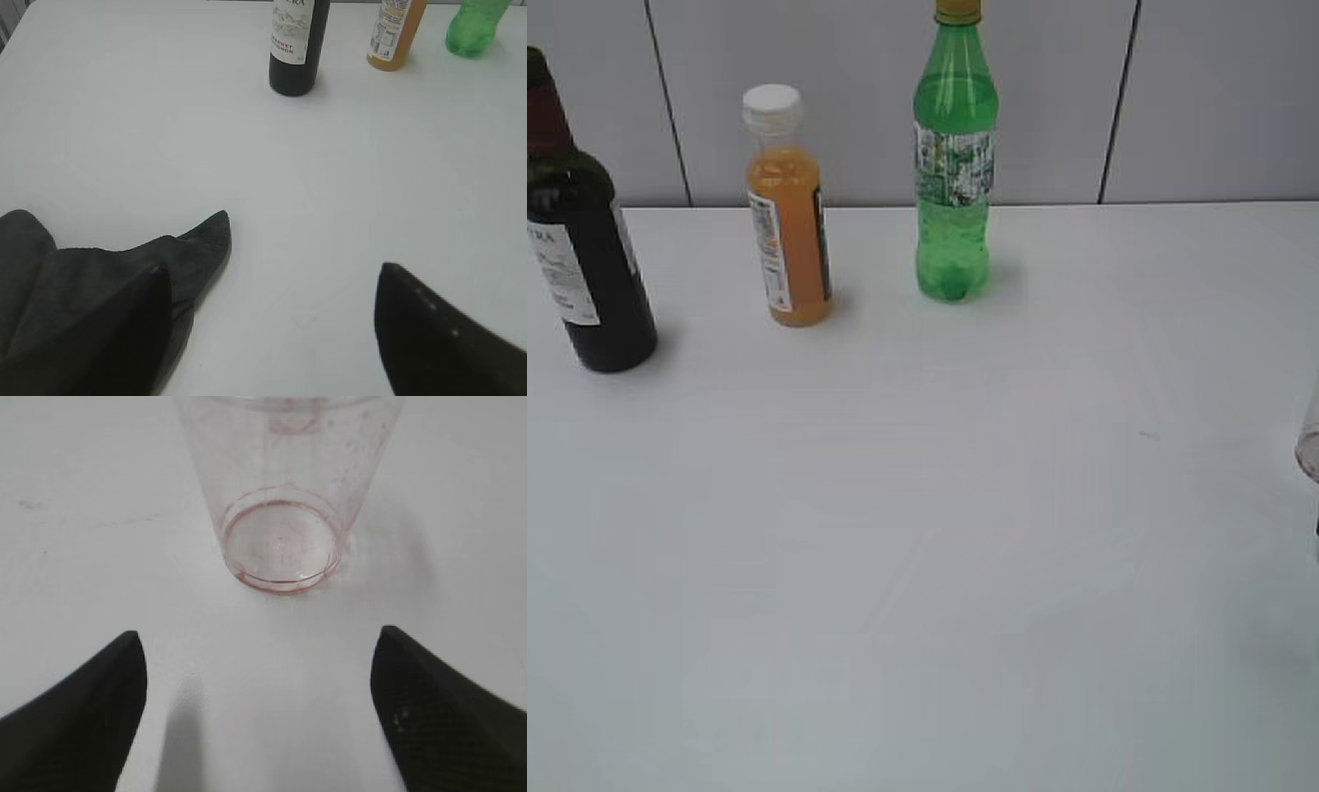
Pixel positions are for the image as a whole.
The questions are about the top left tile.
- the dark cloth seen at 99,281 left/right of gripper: left
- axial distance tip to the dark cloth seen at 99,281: 0.151 meters
